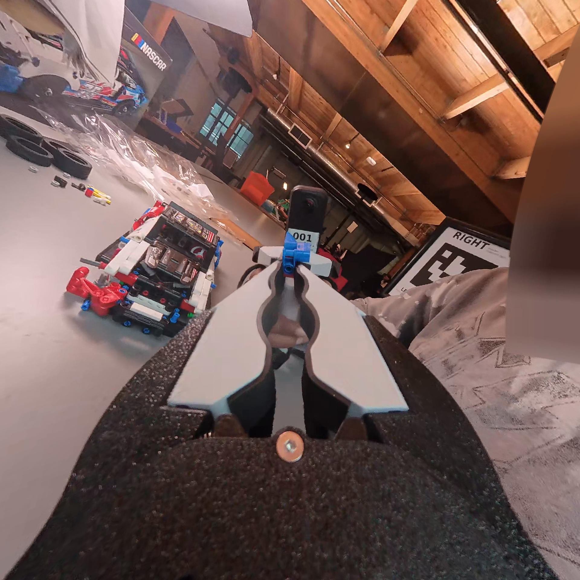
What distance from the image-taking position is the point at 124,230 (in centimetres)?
34.3

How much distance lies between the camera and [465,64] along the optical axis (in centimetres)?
287.3

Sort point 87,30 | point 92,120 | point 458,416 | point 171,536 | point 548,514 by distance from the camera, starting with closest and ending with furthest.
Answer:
point 171,536 → point 458,416 → point 548,514 → point 87,30 → point 92,120

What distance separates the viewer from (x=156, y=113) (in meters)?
2.92

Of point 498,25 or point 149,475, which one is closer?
point 149,475

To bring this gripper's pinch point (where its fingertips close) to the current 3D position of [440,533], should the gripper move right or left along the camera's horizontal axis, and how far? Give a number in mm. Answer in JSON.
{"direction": "right", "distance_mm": 25}

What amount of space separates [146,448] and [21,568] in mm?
21

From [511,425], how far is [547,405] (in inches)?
1.12

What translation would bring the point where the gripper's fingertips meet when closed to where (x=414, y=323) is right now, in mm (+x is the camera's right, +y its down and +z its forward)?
(200, 68, 237)

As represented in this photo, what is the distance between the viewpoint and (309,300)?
0.10 m

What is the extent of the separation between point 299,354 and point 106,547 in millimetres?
349

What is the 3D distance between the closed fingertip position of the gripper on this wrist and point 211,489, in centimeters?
12.0

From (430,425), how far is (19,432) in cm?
18.1

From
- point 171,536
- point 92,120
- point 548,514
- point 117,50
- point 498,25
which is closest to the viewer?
point 171,536

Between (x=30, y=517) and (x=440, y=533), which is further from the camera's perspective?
(x=30, y=517)

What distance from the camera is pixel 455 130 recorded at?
11.527 feet

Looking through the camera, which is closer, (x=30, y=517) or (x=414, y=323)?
(x=30, y=517)

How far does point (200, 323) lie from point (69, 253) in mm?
239

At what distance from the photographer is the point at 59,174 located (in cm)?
35.0

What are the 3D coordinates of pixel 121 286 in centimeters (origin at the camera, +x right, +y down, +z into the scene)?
(-15.6, -0.3, 22.5)

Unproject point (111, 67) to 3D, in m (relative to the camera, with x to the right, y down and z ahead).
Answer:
(-0.272, -0.339, 0.370)

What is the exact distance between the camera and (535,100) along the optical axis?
86.90 inches

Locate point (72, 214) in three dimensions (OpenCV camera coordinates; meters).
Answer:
(-0.260, -0.090, 0.291)

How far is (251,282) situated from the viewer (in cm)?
11.3

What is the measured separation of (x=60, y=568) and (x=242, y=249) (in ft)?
2.20

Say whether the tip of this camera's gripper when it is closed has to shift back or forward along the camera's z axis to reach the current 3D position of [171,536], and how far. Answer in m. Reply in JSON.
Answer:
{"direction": "back", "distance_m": 0.112}

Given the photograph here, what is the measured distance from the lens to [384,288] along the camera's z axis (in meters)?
0.80
